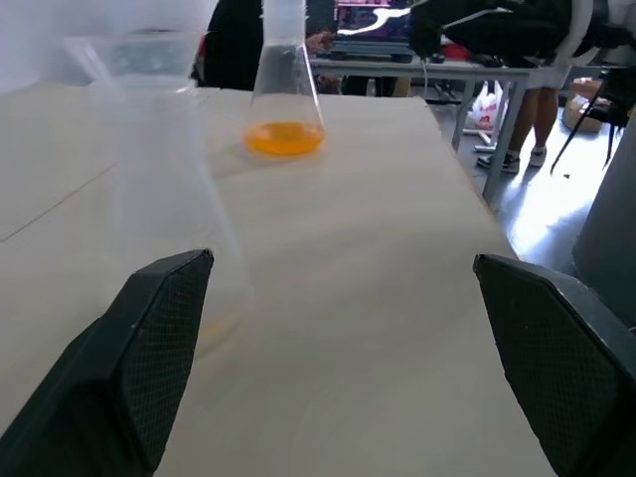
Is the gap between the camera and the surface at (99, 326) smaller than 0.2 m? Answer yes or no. Yes.
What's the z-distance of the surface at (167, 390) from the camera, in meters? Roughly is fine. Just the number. 0.07
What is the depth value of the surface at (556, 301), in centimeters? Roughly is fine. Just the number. 7
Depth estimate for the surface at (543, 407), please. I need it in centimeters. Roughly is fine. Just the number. 7
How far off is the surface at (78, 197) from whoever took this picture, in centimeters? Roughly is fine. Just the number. 38
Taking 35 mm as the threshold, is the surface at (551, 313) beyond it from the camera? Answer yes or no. Yes.
